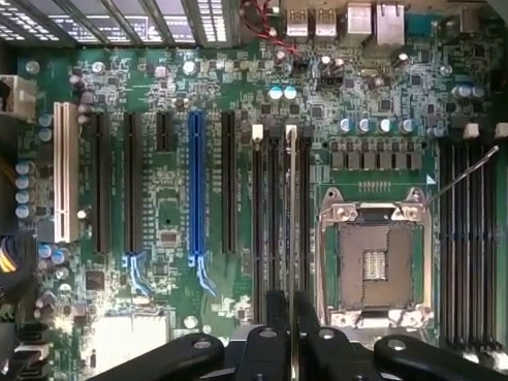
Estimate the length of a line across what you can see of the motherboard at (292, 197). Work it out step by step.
True size ~ 32.1 cm
Endpoints: (20, 221), (504, 179)
Size in pixels = sqrt((504 - 20)**2 + (221 - 179)**2) = 486 px
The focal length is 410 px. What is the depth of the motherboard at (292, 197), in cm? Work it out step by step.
Distance from the camera = focal length * true size / size in pixels = 410 * 32.1 / 486 = 27.1 cm
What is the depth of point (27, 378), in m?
0.251
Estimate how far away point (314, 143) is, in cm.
26.7
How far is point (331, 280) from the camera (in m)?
0.267
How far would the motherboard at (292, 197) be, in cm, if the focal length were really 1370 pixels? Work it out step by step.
Distance from the camera = focal length * true size / size in pixels = 1370 * 32.1 / 486 = 90.5 cm
